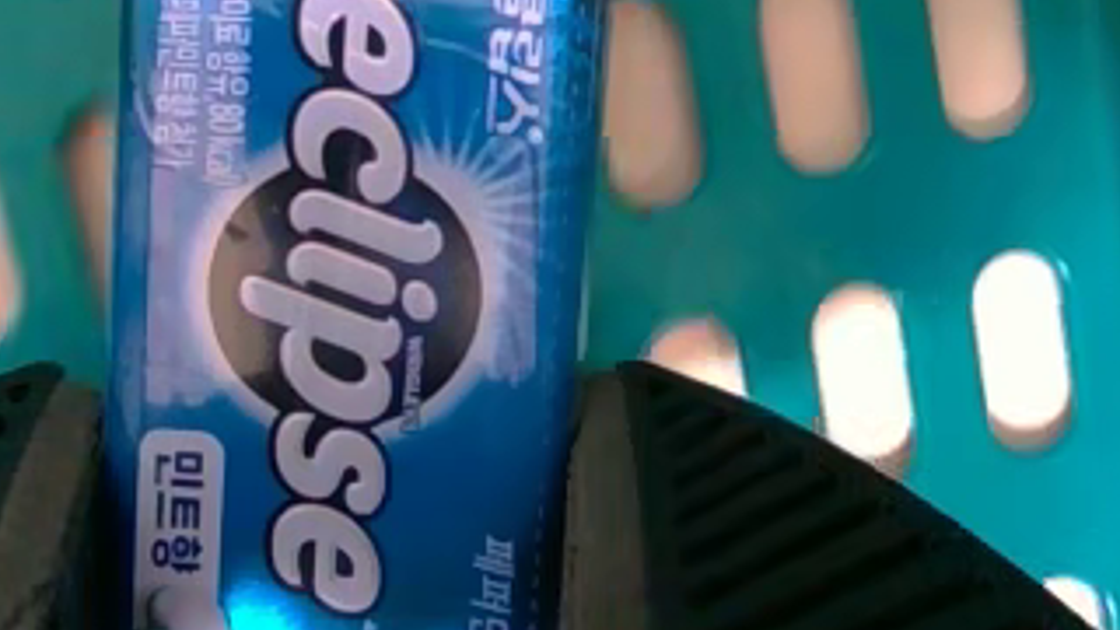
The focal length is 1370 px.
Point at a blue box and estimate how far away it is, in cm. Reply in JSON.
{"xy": [362, 15], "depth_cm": 10.7}
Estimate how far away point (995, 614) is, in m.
0.088
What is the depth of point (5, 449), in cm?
11.0
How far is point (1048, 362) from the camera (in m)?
0.149
